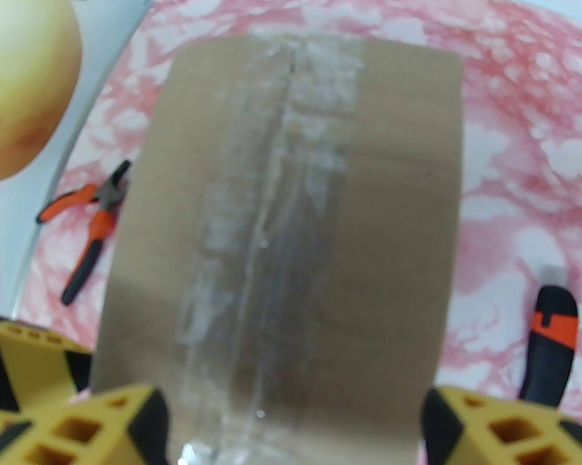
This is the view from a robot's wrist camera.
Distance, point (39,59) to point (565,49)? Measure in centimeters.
60.4

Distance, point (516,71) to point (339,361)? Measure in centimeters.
31.4

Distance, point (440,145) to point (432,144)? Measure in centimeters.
0.3

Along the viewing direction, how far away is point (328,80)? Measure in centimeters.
14.7

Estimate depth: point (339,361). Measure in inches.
4.9

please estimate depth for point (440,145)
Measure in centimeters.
13.2

